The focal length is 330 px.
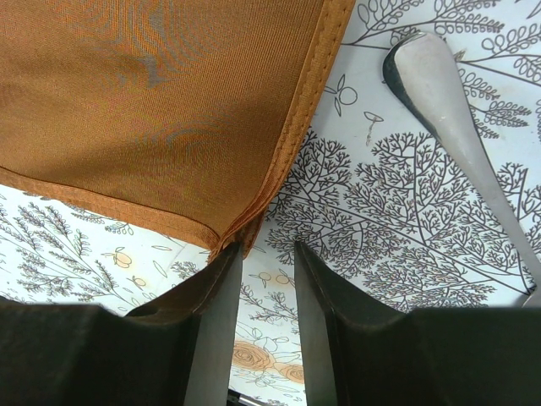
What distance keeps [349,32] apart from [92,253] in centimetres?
17.3

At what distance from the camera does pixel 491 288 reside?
0.468 ft

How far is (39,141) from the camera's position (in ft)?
0.458

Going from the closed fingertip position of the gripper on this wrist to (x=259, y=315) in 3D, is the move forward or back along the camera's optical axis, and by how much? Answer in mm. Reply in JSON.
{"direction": "forward", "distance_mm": 43}

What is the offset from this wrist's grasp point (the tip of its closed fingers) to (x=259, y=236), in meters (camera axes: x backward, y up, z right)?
(-0.003, 0.006, -0.004)

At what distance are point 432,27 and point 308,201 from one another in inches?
2.77

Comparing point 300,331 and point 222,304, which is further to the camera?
point 300,331

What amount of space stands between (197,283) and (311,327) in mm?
35

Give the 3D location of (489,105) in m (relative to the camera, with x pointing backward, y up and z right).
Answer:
(-0.097, 0.030, 0.065)

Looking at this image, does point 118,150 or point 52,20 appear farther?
point 118,150

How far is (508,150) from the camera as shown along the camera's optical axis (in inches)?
4.10

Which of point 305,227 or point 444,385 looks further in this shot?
point 305,227

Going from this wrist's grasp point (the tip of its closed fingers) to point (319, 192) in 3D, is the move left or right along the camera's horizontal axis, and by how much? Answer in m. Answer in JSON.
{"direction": "right", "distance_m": 0.020}

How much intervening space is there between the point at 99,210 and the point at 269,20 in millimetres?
119

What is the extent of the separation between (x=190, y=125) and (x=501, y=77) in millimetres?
98

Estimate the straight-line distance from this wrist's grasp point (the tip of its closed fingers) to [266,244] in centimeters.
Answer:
0.5

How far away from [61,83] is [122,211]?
60 mm

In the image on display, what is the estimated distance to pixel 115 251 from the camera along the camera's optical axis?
0.599ft

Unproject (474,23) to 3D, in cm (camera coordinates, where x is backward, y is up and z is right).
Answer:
(-8.5, 4.8, 5.3)

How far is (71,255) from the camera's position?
0.634 ft

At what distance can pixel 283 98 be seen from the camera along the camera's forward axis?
0.107 m

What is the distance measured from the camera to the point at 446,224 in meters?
0.127

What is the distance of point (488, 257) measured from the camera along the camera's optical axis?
132 mm

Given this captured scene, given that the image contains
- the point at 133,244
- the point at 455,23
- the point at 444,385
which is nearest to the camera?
the point at 444,385

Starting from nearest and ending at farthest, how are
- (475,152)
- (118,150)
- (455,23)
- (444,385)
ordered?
(444,385) < (455,23) < (475,152) < (118,150)

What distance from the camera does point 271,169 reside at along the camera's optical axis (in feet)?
0.408

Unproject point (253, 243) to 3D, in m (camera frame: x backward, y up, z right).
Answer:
(-0.152, -0.017, -0.008)
